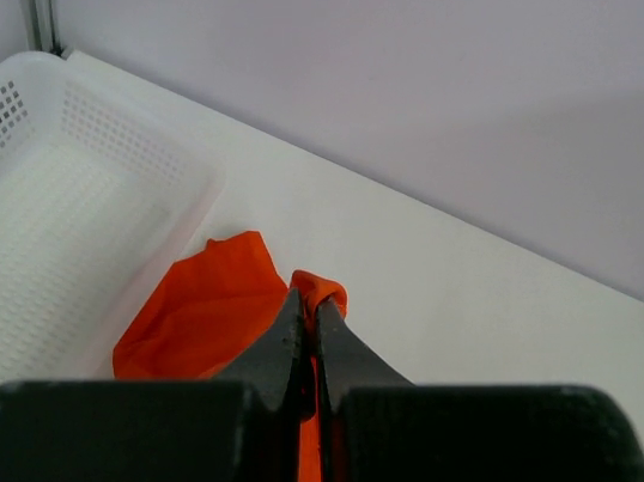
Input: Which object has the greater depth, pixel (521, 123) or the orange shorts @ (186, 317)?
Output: pixel (521, 123)
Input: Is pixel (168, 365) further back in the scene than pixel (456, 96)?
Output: no
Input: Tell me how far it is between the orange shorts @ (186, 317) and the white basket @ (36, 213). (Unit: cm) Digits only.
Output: 22.8
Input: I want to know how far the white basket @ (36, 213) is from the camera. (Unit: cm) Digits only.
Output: 55.5
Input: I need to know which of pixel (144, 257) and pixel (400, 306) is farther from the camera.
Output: pixel (400, 306)
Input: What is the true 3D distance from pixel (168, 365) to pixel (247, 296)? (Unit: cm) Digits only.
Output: 12.3
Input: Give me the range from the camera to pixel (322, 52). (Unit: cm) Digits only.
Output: 58.6
